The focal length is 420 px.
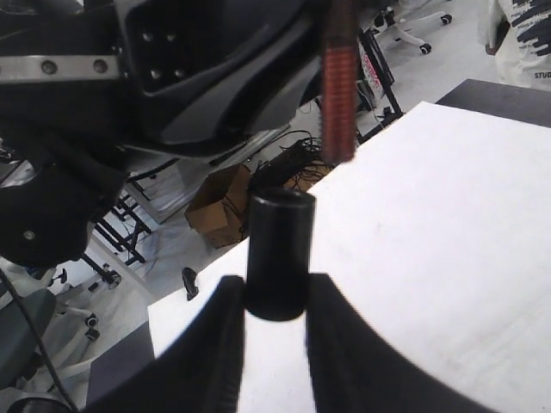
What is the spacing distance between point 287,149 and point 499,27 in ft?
3.65

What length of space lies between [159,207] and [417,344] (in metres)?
2.88

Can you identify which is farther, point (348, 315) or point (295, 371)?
point (295, 371)

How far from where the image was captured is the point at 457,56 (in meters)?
2.39

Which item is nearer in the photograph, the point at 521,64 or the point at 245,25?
the point at 245,25

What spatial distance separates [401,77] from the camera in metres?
2.60

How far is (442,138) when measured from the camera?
25.13 inches

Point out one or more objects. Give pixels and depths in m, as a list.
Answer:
- black sleeve (277, 251): 0.102 m

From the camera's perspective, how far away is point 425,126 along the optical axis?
686 millimetres

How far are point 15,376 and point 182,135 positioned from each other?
200.0 cm

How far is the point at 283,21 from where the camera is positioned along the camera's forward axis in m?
0.10

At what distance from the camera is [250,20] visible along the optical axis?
0.11 meters

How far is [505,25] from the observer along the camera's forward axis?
1449mm

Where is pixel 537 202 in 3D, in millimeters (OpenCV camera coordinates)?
(281, 17, 456)

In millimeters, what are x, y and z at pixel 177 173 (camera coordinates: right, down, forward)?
(-815, -108, 3489)

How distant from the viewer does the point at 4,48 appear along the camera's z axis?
131 mm

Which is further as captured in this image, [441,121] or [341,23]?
[441,121]

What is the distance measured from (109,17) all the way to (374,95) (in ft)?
8.01
